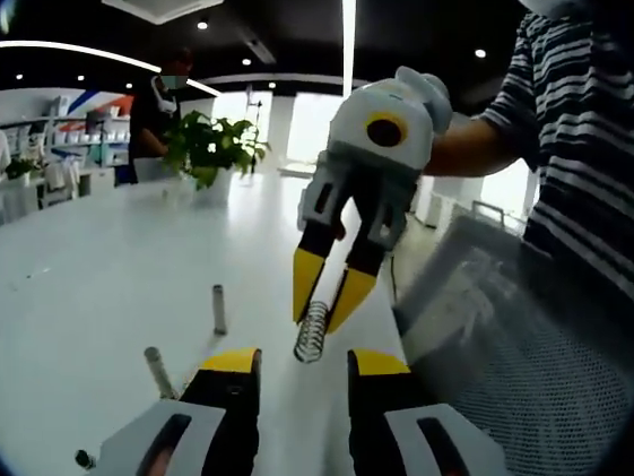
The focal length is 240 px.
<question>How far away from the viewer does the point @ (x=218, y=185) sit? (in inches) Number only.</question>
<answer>29.2</answer>
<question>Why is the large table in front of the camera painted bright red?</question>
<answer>The table is white, not red.</answer>
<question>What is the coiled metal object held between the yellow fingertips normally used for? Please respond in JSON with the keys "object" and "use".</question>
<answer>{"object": "spring", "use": "storing mechanical energy and providing a restoring force or cushioning"}</answer>
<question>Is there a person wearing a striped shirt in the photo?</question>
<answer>Yes, a person in a striped shirt stands on the right.</answer>
